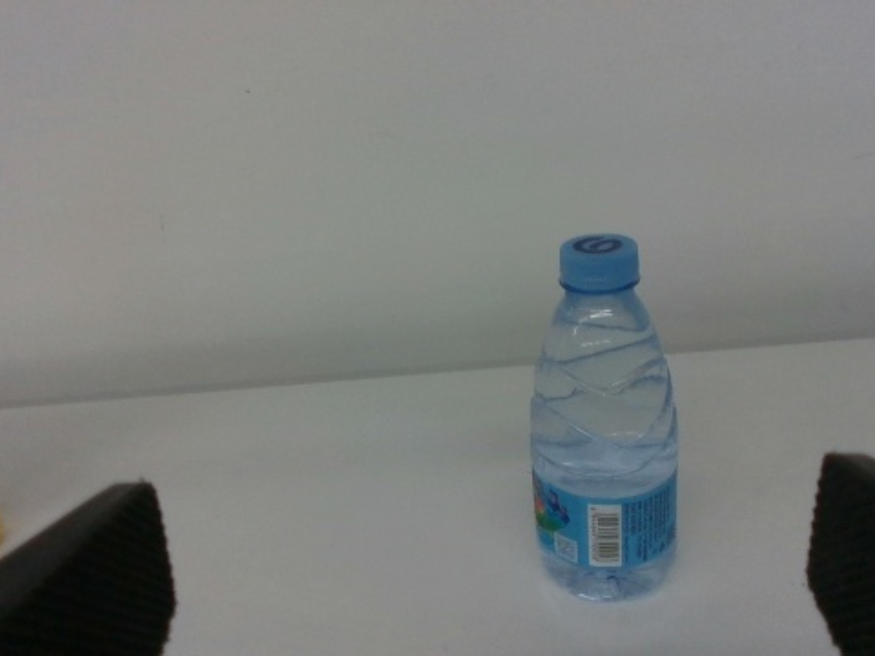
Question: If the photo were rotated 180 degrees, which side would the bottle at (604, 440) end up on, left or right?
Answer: Left

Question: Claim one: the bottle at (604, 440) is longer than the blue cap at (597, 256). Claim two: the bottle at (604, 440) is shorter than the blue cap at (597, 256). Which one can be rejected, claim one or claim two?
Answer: Claim two

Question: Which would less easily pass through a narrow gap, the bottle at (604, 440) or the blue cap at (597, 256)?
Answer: The bottle

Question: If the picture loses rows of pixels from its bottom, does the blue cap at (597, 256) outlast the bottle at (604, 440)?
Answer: Yes

